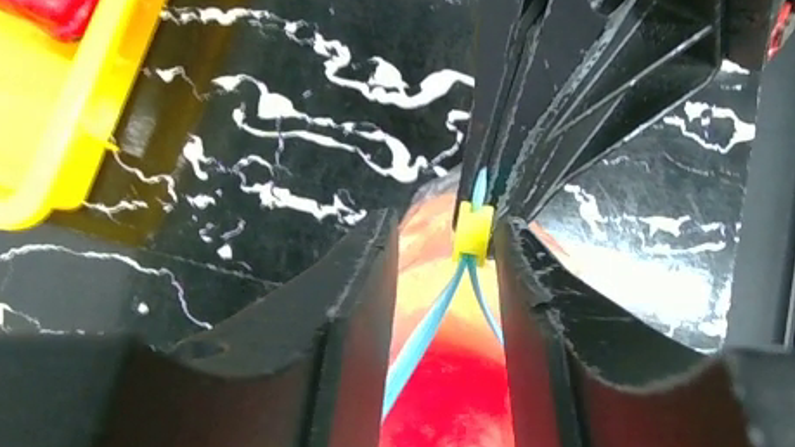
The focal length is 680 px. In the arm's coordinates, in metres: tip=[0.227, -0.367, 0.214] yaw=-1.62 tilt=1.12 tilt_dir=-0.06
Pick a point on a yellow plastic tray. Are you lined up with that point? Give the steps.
Yellow plastic tray: at (7, 110)
Going straight down, the gripper lands at: (444, 281)
Error right in the picture ≈ -0.233 m
Error up in the picture ≈ 0.087 m
Picture right, in the arm's axes = (cos(yaw), sin(yaw)) = (cos(-1.62), sin(-1.62)) = (-0.049, -0.999)
Picture up, in the arm's axes = (-sin(yaw), cos(yaw)) = (0.999, -0.049)
Move = error right × picture right + error up × picture up = -0.233 × (-0.049, -0.999) + 0.087 × (0.999, -0.049) = (0.098, 0.229) m
New position = tip + move = (0.227, -0.367) + (0.098, 0.229) = (0.325, -0.138) m
Length of the move = √(0.098² + 0.229²) = 0.249 m
Lined up (within 0.02 m)? 0.249 ≥ 0.02, so no
